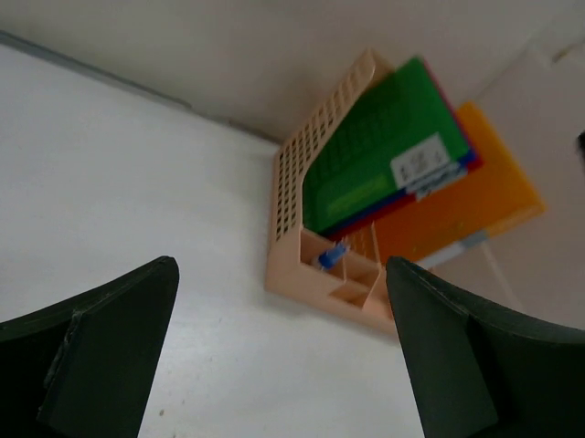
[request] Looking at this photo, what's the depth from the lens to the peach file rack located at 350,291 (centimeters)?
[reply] 55.5 centimeters or so.
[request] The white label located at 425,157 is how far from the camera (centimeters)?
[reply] I'd estimate 46.3 centimeters.
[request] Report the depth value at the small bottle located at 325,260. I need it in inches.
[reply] About 19.8 inches.
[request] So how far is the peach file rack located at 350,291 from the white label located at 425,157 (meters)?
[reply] It's about 0.228 meters.
